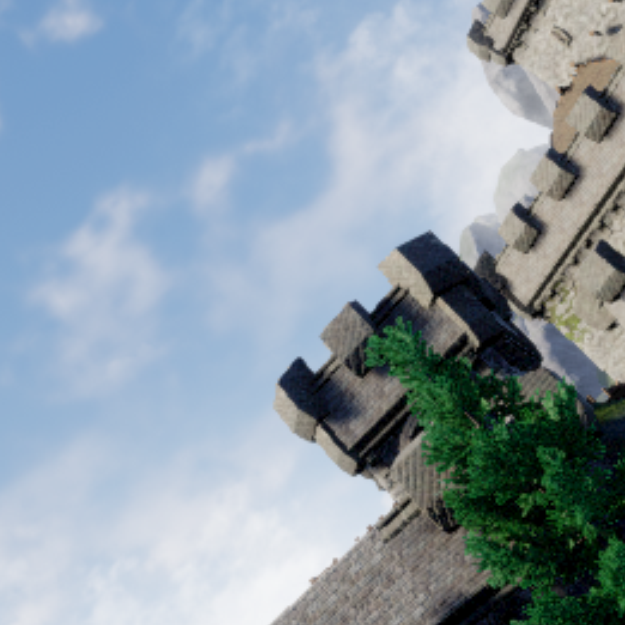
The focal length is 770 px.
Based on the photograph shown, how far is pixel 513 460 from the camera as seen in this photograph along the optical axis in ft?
36.2

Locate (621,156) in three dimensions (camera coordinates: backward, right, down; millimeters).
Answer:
(-36432, 13133, -6154)

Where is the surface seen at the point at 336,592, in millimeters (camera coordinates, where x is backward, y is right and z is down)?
(-17306, 554, 6701)

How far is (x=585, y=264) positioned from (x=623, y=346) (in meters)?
6.87

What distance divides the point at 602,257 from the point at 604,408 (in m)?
13.6

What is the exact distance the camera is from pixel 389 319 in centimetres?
2291

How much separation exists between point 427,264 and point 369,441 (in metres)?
5.25

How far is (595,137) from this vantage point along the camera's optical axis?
36799 mm

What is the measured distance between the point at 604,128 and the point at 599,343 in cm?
968

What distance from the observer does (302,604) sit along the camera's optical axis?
17651mm

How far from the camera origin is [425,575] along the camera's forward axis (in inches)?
648

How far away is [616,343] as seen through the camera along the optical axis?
38085mm

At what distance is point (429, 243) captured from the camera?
22.9m

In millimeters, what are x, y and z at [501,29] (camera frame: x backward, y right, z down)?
(-53874, 11522, -16863)

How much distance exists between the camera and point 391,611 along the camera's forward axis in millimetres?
16575

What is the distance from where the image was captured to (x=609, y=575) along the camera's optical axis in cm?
941
